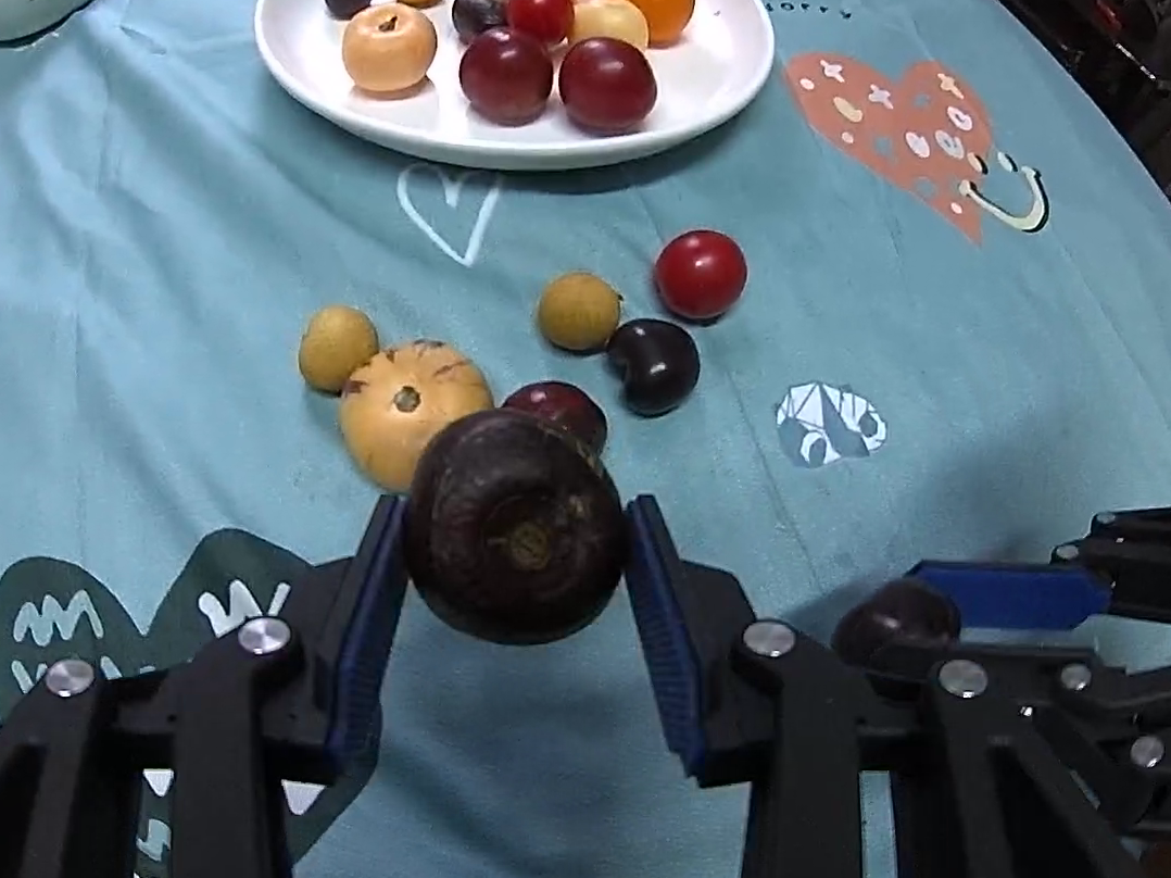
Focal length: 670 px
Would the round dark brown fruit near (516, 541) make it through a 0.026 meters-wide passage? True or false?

False.

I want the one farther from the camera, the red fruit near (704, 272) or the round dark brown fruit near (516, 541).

the red fruit

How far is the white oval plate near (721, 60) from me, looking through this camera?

It's 29.8 centimeters away.

